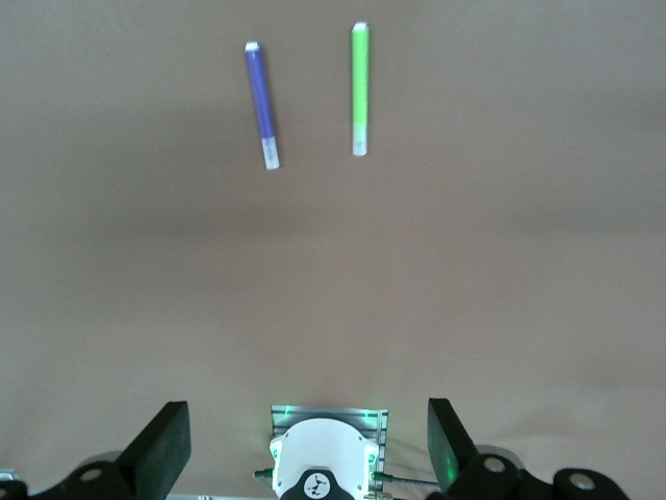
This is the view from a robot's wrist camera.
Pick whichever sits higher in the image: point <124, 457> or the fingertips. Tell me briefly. The fingertips are higher in the image.
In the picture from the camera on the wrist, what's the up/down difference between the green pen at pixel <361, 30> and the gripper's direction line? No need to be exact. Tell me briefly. Nudge it 26 cm up.
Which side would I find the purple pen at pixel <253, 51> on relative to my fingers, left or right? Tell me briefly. For the purple pen at pixel <253, 51>, it's left.
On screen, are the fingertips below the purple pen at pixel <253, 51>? Yes.
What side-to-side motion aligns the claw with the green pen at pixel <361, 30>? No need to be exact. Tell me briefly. Around 4 cm to the right.
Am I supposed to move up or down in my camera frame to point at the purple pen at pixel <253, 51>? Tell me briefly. In the picture, up.
